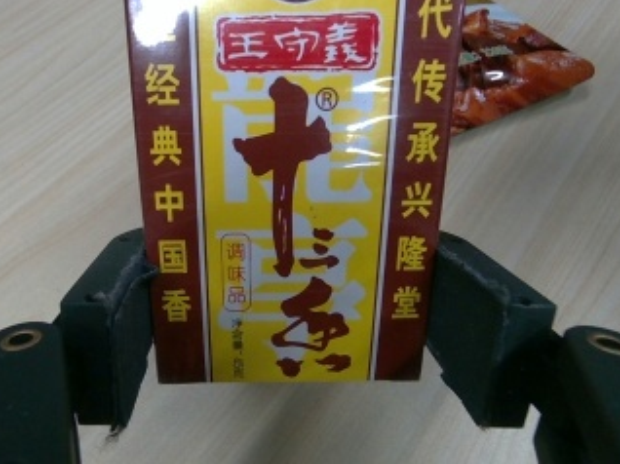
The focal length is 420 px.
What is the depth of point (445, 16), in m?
0.071
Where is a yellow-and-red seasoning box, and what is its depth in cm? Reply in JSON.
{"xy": [295, 88], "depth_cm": 7.5}
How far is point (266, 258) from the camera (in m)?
0.084
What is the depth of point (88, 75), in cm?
24.4
